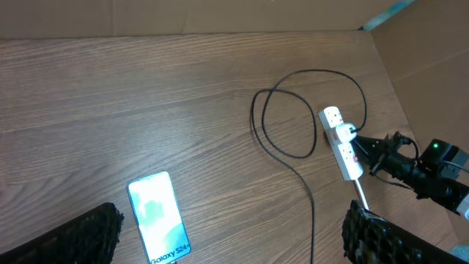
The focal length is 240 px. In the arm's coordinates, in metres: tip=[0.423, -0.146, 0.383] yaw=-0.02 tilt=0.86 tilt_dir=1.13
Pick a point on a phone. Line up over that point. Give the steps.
Phone: pixel (165, 239)
Where the gripper would land: (143, 208)
Error right in the image ≈ 0.044 m
Error up in the image ≈ -0.053 m
Image right, in the arm's axes = (cos(yaw), sin(yaw)) = (cos(-0.02), sin(-0.02)) = (1.000, -0.020)
Image up, in the arm's axes = (-sin(yaw), cos(yaw)) = (0.020, 1.000)
Move = error right × image right + error up × image up = 0.044 × (1.000, -0.020) + (-0.053) × (0.020, 1.000) = (0.043, -0.054) m
Goal = tip + move = (0.423, -0.146) + (0.043, -0.054) = (0.466, -0.200) m
Distance to move = √(0.043² + (-0.054)²) = 0.069 m
Already lined up (within 0.02 m)? 0.069 ≥ 0.02, so no
